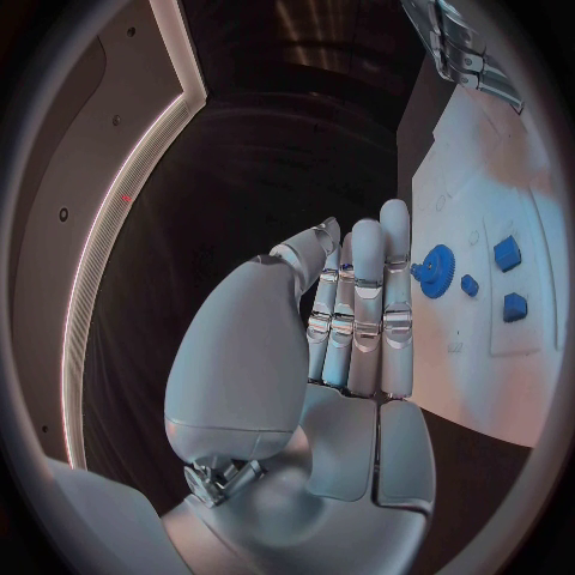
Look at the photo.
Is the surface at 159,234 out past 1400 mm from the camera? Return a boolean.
false

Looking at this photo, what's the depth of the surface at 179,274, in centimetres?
Maybe 61.9 cm.

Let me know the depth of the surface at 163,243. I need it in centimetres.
About 65.7 cm.

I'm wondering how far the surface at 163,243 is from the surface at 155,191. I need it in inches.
It comes to 15.1 in.

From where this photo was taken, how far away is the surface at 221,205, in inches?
Depth: 26.4 in.

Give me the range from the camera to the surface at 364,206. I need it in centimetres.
63.9 cm.

